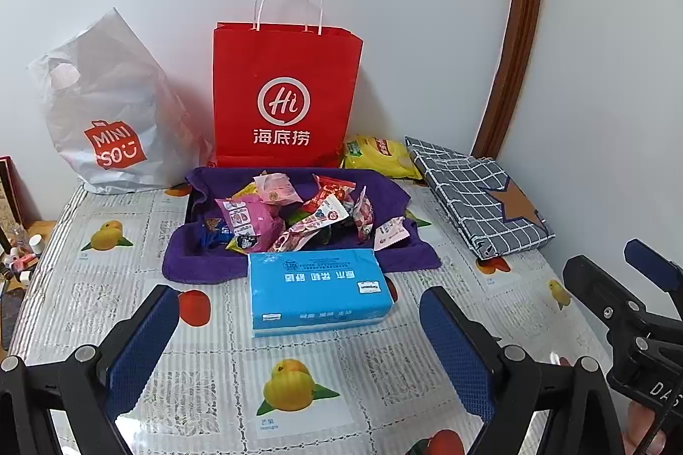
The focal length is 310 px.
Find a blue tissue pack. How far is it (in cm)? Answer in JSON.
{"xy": [303, 292], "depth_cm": 31.0}
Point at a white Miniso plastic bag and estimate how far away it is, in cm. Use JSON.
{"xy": [117, 122], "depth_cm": 38.7}
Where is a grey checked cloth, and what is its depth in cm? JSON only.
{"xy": [459, 179], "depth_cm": 61.3}
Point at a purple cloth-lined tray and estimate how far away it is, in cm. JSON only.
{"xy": [189, 262], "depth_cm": 35.1}
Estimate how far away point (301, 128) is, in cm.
50.4
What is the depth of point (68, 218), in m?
0.418
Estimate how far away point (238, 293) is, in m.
0.365
